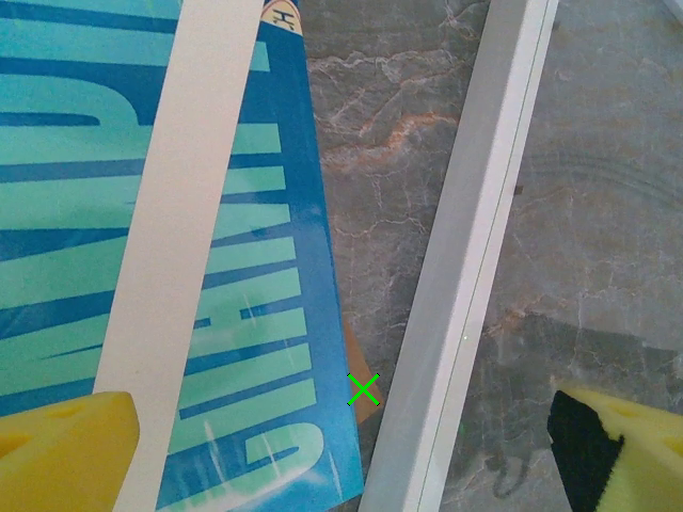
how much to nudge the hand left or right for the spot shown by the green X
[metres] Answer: 0.009 metres to the right
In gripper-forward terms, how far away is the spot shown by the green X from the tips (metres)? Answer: 0.063 metres
